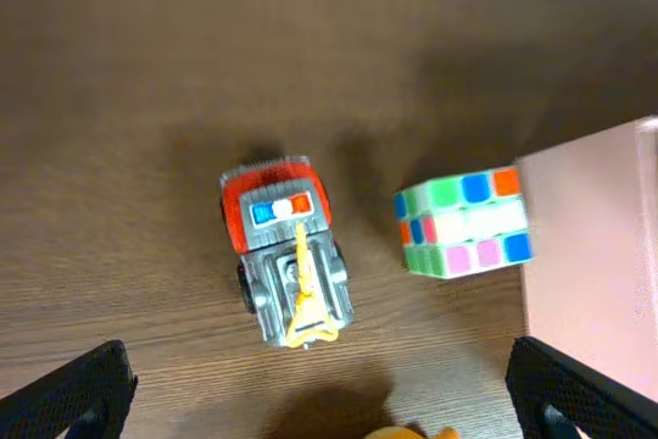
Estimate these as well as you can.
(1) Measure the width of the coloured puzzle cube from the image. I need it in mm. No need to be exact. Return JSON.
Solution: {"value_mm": 76}
